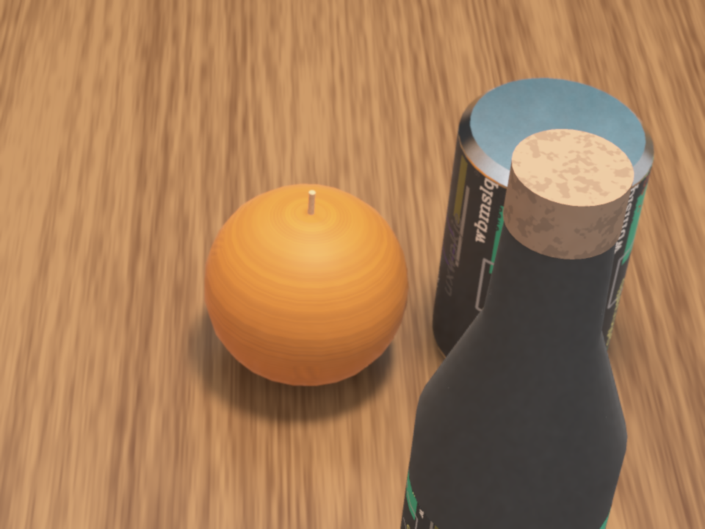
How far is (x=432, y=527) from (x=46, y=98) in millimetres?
398

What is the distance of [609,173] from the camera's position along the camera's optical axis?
0.398 metres

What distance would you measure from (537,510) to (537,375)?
0.041m

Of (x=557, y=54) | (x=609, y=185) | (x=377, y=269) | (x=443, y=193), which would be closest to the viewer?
(x=609, y=185)

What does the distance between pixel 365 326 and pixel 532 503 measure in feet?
0.617

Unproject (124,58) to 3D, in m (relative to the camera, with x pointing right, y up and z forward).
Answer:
(-0.114, 0.103, 0.815)

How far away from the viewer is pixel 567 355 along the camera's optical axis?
1.382ft

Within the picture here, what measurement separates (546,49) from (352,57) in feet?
0.337

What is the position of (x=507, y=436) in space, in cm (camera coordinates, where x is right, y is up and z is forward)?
(4.1, -4.6, 43.2)

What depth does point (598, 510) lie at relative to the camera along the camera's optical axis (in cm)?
45.4

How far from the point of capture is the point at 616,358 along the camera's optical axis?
0.680 meters

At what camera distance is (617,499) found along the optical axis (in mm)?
623

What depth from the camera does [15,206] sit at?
28.59 inches

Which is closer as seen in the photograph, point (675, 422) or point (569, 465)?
point (569, 465)

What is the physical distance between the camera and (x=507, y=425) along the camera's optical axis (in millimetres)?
431

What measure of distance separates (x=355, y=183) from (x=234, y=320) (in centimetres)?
15.5

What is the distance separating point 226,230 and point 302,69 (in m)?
0.207

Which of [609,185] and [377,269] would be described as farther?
[377,269]

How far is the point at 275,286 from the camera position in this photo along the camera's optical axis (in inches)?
23.91

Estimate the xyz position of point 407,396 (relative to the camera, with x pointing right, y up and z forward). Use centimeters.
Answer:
(2.2, -5.3, 65.6)

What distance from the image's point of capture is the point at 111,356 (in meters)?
0.662

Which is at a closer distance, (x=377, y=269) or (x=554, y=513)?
(x=554, y=513)

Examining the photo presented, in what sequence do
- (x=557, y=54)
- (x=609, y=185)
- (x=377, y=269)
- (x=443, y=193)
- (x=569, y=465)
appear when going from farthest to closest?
(x=557, y=54) → (x=443, y=193) → (x=377, y=269) → (x=569, y=465) → (x=609, y=185)
